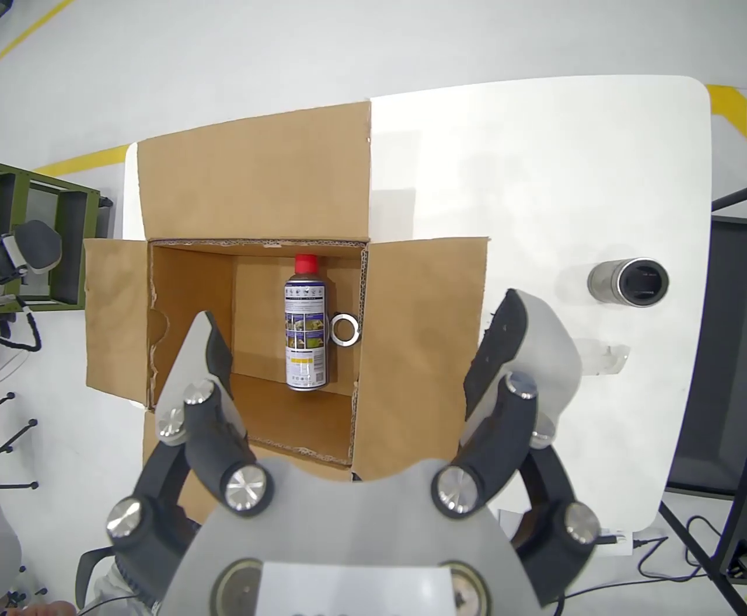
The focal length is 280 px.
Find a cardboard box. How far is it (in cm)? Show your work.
Pixel: (242, 195)
Endpoints: (265, 449), (301, 110)
Size in pixels = sqrt((301 - 265)^2 + (449 - 110)^2) = 341 px
Physical size ≈ 35.4 cm
Depth = focal length * physical size / size in pixels = 280 * 35.4 / 341 = 29.1 cm
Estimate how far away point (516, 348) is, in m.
0.080
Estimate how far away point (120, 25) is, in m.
1.592
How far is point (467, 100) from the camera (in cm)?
37.2
